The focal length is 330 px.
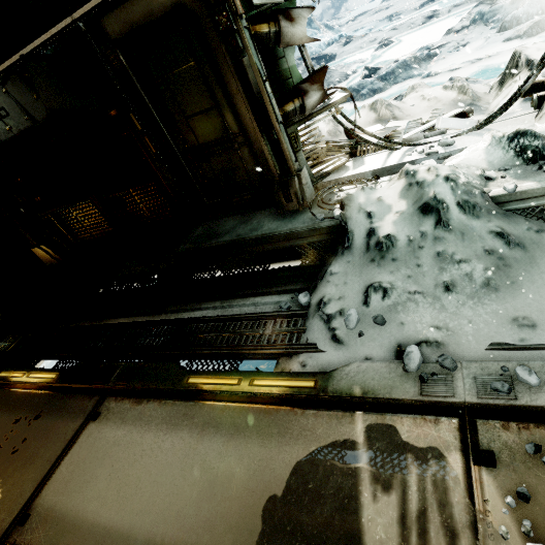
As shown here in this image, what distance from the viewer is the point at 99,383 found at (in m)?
3.91

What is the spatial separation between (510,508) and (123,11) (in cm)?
553

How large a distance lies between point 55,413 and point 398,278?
160 inches

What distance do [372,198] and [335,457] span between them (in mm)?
2583

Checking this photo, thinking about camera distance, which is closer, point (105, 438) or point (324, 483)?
point (324, 483)

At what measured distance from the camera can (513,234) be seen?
9.08ft

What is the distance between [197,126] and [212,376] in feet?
10.6

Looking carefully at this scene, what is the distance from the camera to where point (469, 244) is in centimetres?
285

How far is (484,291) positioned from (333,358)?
1.37 meters

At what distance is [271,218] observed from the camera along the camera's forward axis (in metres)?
4.52

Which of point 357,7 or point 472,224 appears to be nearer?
point 472,224

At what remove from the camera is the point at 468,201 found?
2.96 metres

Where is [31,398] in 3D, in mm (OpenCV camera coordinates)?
(-3014, 1604, 4311)

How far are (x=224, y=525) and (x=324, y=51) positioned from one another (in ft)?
90.3

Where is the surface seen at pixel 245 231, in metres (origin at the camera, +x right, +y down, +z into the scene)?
(-0.35, -0.54, 4.53)

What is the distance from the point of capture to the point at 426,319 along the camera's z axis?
2.66 m

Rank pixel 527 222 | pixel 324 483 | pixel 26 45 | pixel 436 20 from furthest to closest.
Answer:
pixel 436 20 → pixel 26 45 → pixel 527 222 → pixel 324 483

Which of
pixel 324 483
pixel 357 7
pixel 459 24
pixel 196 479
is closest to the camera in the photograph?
pixel 324 483

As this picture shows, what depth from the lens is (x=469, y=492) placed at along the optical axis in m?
1.76

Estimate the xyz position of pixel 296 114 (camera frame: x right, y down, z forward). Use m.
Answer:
(0.33, -2.03, 4.33)

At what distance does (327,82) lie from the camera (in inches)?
612

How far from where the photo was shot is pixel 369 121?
6.88 m

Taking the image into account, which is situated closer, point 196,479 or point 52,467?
point 196,479
